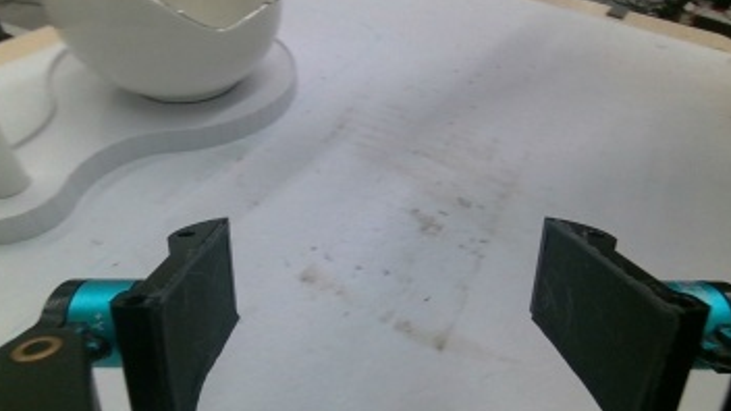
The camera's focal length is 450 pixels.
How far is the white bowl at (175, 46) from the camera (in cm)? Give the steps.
Real span ≈ 11.0 cm
Edge pixels: (71, 47), (268, 47)
Span in the image = 268 - 71 = 197 px
Depth = focal length × real span / span in the image = 450 × 11.0 / 197 = 25.1 cm
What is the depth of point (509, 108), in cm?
34.3
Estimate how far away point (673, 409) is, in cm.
7.4
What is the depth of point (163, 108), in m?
0.284
